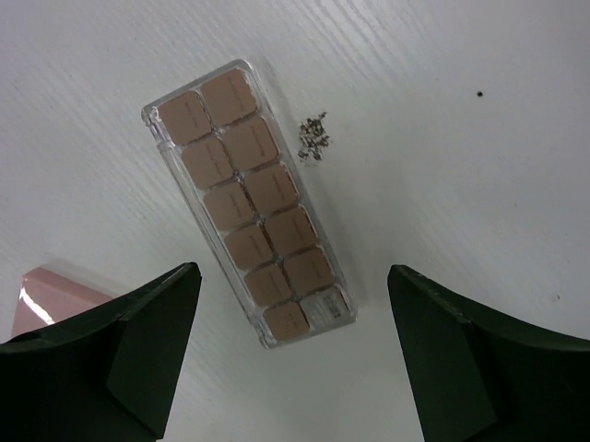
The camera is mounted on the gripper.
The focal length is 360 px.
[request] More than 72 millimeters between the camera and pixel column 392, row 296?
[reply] Yep.
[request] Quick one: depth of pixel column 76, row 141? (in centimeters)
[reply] Depth: 17.1 centimeters.
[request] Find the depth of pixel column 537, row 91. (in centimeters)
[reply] 14.7 centimeters or so.
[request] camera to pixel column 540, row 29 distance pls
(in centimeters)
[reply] Roughly 14.1 centimeters.
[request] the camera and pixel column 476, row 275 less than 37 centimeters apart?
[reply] Yep.
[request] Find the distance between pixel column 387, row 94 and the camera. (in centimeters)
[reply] Pixel column 387, row 94 sits about 15.3 centimeters away.
